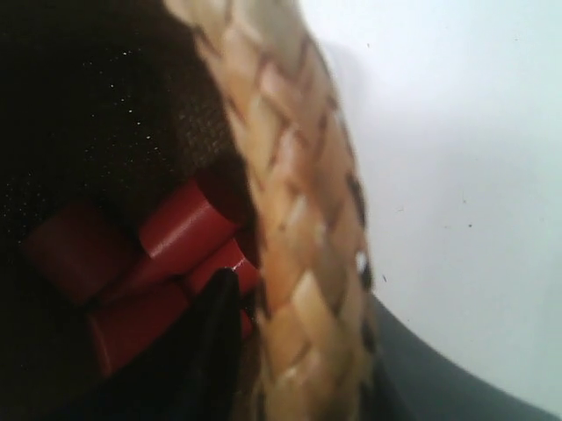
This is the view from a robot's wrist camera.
what is distance of the point at [443, 103] to the camera
32.6 cm
what depth is the point at [501, 247] at
33.1 cm
From the camera, how far is the point at [500, 96]?
32.7 cm
Quick check: how far is the point at [440, 141] from the point at [478, 80]?
5.3 cm
